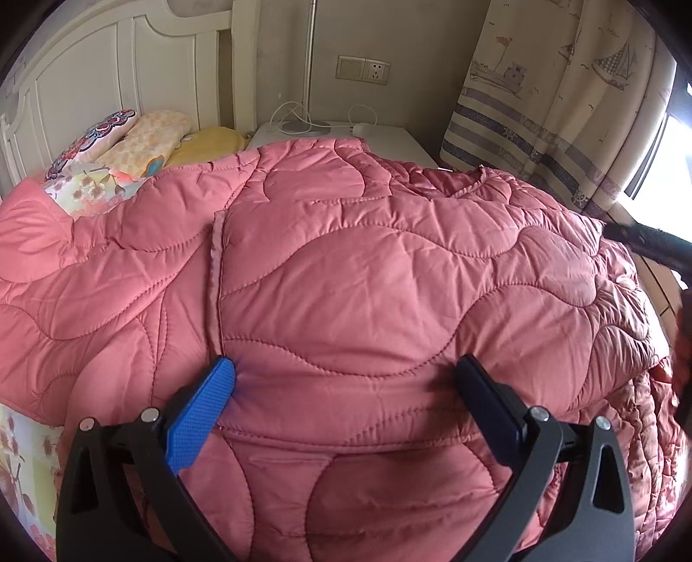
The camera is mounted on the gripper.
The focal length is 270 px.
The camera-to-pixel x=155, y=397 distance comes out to 9.1 cm.
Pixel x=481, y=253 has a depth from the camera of 13.6 cm.
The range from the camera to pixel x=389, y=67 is 68.6 cm.
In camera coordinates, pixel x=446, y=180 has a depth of 24.1 cm.
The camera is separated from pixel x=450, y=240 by 13.8 cm.
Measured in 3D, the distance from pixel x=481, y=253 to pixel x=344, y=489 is 13.7 cm.
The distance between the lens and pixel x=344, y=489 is 8.1 cm.
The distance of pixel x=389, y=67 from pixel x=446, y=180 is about 79.6 cm.
